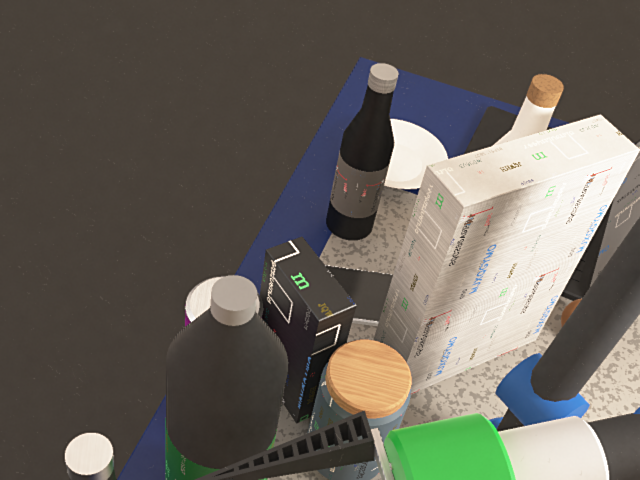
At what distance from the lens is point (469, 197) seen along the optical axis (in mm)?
666

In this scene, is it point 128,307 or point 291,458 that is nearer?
point 291,458

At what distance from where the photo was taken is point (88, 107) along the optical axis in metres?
2.19

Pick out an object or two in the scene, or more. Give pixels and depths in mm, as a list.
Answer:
- jar [359,389]: 712 mm

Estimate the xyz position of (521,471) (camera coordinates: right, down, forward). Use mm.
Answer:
(119, 137, 488)

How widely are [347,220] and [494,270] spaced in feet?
0.88

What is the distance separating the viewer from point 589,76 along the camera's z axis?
2.62 meters

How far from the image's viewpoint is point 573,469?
0.49 meters

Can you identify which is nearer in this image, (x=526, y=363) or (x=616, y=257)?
(x=616, y=257)

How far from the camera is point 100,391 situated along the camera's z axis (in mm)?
1610

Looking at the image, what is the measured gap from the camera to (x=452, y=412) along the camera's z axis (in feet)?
2.85

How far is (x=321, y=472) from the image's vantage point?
2.595 feet

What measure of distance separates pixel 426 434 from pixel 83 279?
4.663 feet

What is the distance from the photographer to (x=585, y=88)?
2568mm

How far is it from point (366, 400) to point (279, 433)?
154 millimetres

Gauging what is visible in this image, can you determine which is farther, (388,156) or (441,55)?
(441,55)

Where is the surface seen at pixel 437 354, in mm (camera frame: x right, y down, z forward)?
(119, 116, 838)

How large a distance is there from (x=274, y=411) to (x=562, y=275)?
0.39 m
